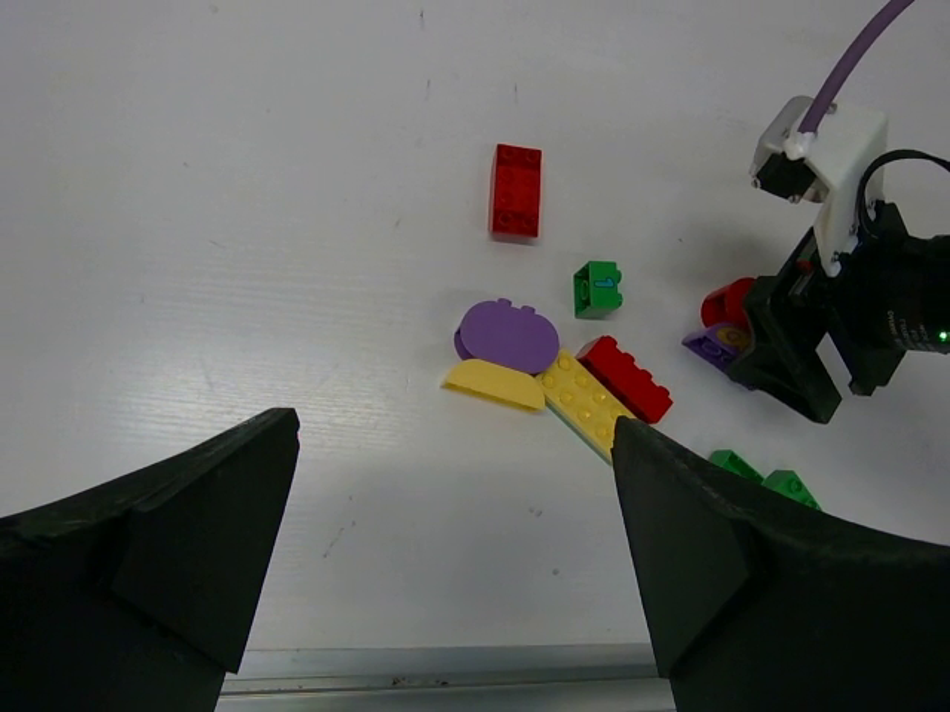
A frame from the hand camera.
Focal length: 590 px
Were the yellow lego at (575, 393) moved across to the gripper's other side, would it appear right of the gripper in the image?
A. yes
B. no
B.
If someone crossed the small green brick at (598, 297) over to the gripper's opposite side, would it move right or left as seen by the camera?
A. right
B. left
B.
